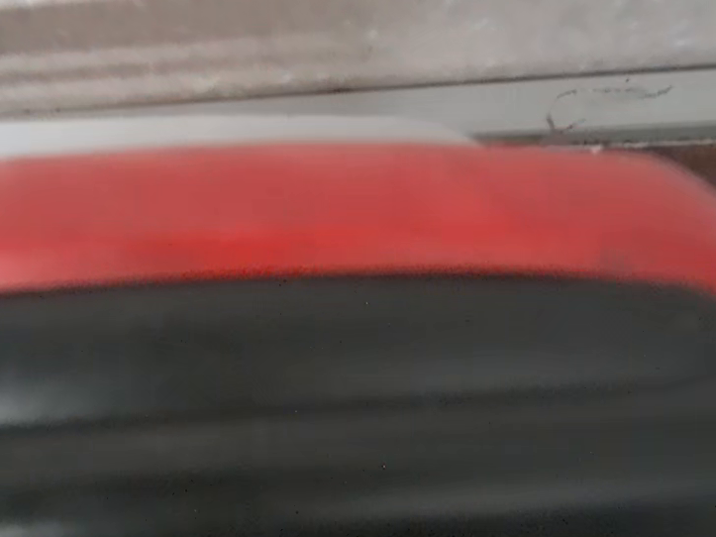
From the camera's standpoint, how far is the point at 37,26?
25.4cm

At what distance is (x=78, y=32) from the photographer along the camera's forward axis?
25.9 centimetres

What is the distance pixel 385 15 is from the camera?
0.272 meters

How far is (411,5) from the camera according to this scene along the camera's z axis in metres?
0.270

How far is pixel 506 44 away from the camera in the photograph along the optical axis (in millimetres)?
295

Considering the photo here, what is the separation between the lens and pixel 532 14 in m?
0.282

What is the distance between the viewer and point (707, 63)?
0.318 m
